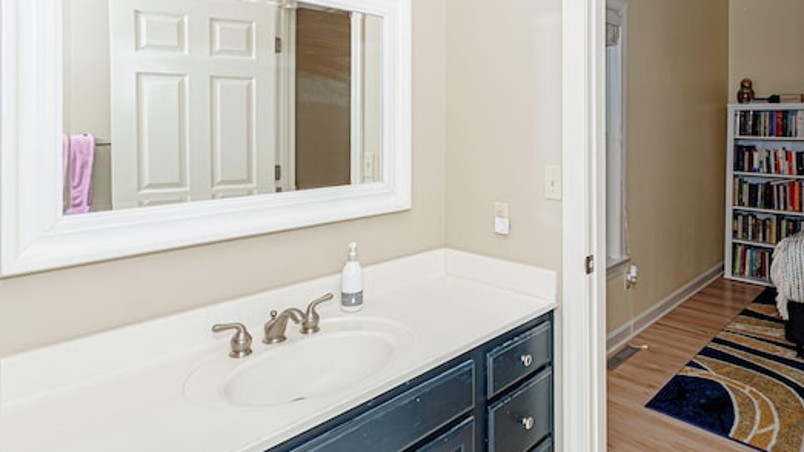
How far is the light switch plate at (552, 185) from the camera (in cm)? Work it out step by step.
Endpoints: (552, 165), (552, 200)
Actual size ≈ 11.8 cm
Size in pixels = 200 − 165 = 35 px
Focal length ≈ 540 px
Depth = focal length × actual size ÷ size in pixels = 540 × 11.8 ÷ 35 = 182.1 cm
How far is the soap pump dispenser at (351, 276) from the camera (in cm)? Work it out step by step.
Endpoints: (351, 242), (351, 311)
Actual size ≈ 21.6 cm
Size in pixels = 311 − 242 = 69 px
Depth = focal length × actual size ÷ size in pixels = 540 × 21.6 ÷ 69 = 169.0 cm
